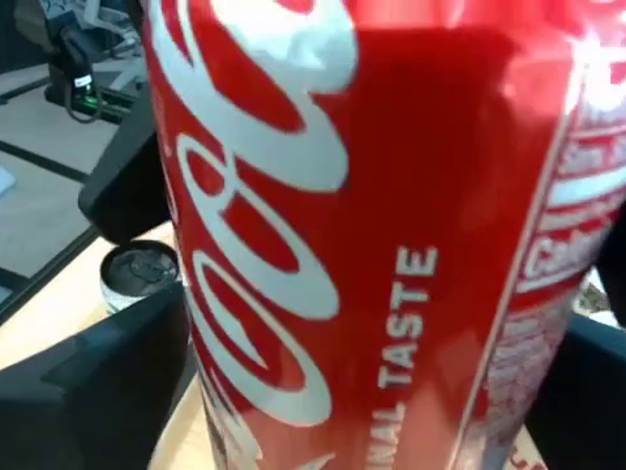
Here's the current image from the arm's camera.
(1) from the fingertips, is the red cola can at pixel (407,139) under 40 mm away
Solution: nope
